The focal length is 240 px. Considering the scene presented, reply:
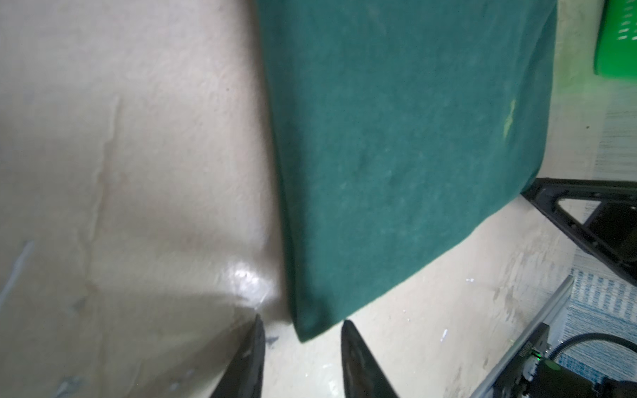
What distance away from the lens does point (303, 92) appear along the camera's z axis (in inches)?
3.10

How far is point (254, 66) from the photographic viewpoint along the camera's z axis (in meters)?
0.076

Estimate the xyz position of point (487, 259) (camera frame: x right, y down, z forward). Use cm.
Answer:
(15.6, 5.2, 23.1)

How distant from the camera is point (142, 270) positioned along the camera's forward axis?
7.0 cm

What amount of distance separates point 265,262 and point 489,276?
0.801 ft

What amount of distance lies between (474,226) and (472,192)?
0.122ft

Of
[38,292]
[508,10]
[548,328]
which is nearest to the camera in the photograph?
[38,292]

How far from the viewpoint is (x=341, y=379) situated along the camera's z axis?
134mm

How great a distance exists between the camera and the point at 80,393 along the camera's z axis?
65 mm

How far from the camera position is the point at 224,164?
7.8 cm

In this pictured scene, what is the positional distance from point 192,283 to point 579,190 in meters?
0.278

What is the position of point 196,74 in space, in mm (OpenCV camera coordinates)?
(-37, -35, 69)

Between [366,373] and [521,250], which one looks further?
[521,250]

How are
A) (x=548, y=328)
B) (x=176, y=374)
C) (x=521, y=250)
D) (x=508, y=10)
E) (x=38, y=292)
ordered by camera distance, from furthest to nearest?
(x=548, y=328)
(x=521, y=250)
(x=508, y=10)
(x=176, y=374)
(x=38, y=292)

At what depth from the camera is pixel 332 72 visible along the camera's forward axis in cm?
8.0

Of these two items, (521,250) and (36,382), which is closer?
(36,382)

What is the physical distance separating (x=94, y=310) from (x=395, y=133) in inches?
4.58

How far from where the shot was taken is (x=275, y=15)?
0.235ft

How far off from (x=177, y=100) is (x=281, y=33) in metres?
0.037

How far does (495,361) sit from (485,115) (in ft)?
0.996

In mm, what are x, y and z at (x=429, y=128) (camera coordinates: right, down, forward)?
(50, -31, 112)

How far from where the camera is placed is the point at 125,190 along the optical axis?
64 millimetres

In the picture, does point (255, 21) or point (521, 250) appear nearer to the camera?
point (255, 21)
